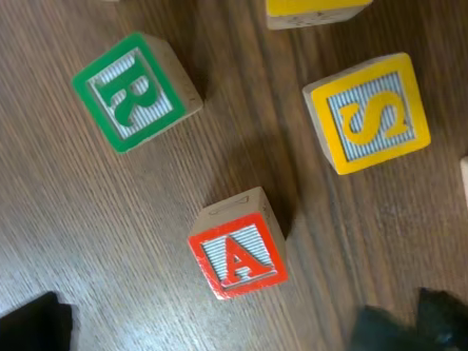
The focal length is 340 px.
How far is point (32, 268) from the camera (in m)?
0.18
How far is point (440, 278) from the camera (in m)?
0.15
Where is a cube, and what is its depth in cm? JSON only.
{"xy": [363, 101], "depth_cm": 10.7}
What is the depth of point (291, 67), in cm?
13.5
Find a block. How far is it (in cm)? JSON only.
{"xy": [134, 88], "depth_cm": 11.3}
